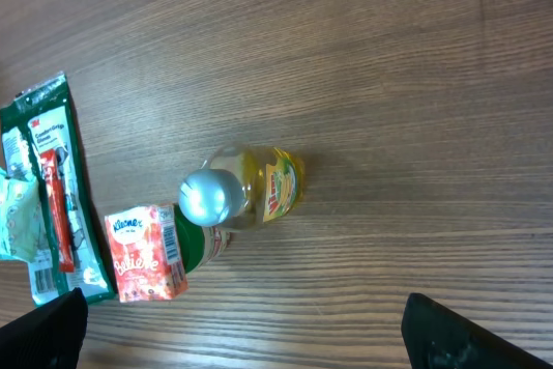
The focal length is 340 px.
If you sort the green packet near column 38, row 131 and the yellow bottle near column 243, row 190 by negative x ascending, which is at index 0, the yellow bottle near column 243, row 190 or the green packet near column 38, row 131? Answer: the yellow bottle
Would the left-right distance between the green packet near column 38, row 131 and the yellow bottle near column 243, row 190 start shrinking if the green packet near column 38, row 131 rolled toward the left of the picture? Answer: no
In a nearest-first ordering of the green packet near column 38, row 131 and the yellow bottle near column 243, row 190 by distance from the camera, would placing the yellow bottle near column 243, row 190 second be correct or wrong? Answer: wrong
Moving straight at a fixed speed, which of the green packet near column 38, row 131 or the yellow bottle near column 243, row 190 would take the camera more seconds to touch? Answer: the green packet
